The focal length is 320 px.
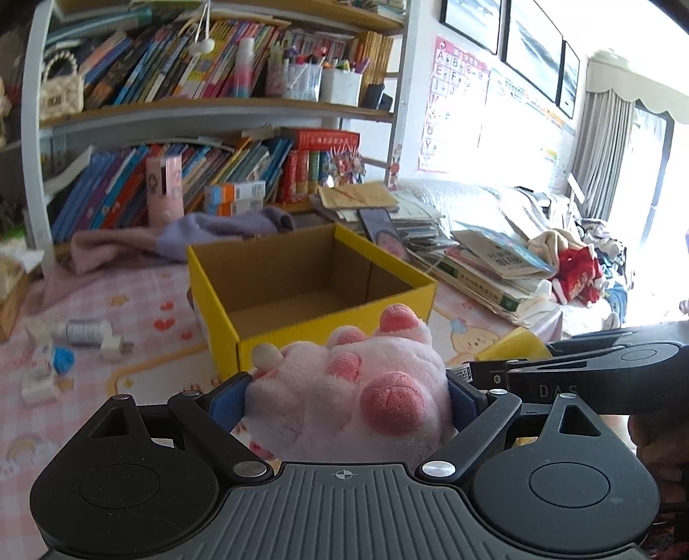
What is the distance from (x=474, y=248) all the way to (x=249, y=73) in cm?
65.7

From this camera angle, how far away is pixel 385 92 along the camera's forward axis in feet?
2.714

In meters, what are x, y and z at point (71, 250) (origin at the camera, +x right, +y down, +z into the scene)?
(-0.529, -0.091, 0.445)

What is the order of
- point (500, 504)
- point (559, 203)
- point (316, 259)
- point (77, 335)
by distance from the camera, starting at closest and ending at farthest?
1. point (500, 504)
2. point (77, 335)
3. point (316, 259)
4. point (559, 203)

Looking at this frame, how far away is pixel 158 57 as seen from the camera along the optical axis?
1.567 feet

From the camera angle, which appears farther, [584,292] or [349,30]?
[584,292]

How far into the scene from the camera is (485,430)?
0.072 meters

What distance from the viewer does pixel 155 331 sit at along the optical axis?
1.336 ft

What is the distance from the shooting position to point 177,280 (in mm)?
534

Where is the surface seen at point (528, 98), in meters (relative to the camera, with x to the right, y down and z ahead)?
(1.267, -1.389, 1.659)

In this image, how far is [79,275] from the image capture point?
45.6cm

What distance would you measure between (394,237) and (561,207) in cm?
232.1

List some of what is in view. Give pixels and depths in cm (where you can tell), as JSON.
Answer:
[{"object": "blue scrap", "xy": [63, 359]}, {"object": "white plug", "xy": [113, 348], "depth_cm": 33.3}, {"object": "small silver cylinder", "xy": [84, 332], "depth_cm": 33.8}]

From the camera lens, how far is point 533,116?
178.5cm

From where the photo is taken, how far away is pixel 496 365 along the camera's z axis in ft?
0.538

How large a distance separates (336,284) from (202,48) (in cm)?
56.3

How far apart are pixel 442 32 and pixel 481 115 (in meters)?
0.556

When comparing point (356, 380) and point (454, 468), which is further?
point (356, 380)
